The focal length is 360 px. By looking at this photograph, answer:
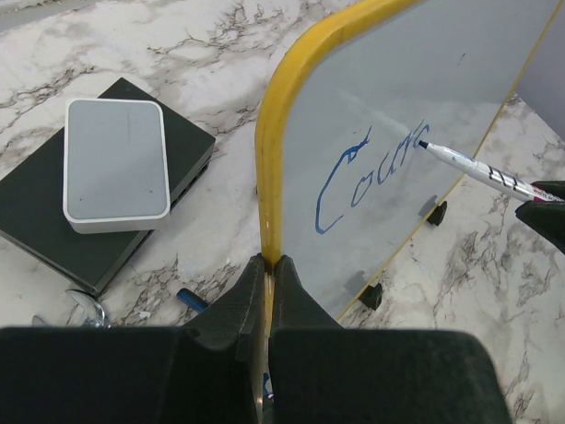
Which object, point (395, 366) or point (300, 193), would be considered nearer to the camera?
point (395, 366)

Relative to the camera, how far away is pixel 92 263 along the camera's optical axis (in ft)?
0.858

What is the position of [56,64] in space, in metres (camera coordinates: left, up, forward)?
(0.225, 0.147, 0.364)

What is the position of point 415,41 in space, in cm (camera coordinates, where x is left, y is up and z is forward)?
(-4.7, 6.0, 12.6)

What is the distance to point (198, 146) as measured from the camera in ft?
1.070

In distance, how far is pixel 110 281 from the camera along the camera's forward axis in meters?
0.293

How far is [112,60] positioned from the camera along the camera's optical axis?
1.266 ft

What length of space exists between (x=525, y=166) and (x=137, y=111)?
0.535m

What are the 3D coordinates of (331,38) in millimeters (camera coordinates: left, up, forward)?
(-12, 43, 89)

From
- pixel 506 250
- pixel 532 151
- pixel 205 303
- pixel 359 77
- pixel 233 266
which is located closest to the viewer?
pixel 359 77

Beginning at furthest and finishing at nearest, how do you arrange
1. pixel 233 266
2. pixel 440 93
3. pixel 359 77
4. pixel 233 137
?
pixel 233 137
pixel 233 266
pixel 440 93
pixel 359 77

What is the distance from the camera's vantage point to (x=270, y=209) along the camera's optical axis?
116mm

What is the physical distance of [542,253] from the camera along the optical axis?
468mm

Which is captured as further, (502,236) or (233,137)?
(502,236)

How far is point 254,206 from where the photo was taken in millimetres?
369

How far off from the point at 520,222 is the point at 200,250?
42.3 cm

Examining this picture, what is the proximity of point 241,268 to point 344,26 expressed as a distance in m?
0.273

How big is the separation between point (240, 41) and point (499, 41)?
326 mm

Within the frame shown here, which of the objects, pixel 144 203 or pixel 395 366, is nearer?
pixel 395 366

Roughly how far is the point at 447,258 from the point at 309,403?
434 mm

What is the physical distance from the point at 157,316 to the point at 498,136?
53.0cm

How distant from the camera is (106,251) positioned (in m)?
0.267

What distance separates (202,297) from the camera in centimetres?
31.8
